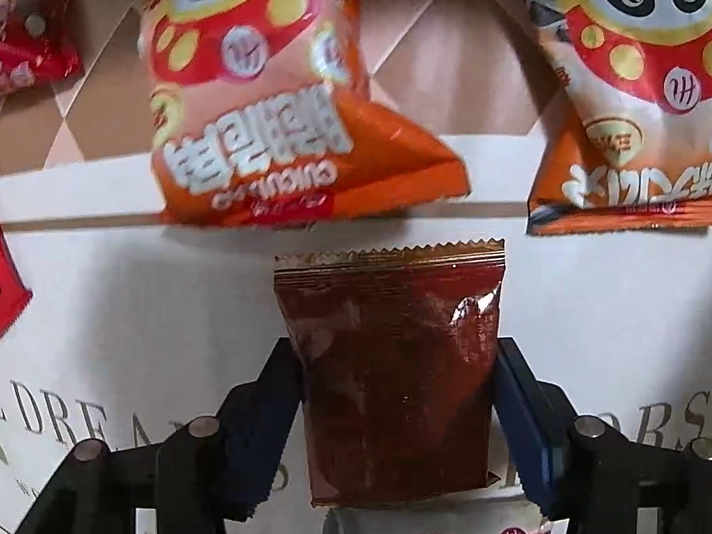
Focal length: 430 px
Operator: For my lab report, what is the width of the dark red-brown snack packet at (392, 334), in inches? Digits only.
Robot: 1.9
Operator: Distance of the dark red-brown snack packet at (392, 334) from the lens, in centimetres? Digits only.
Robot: 10.2
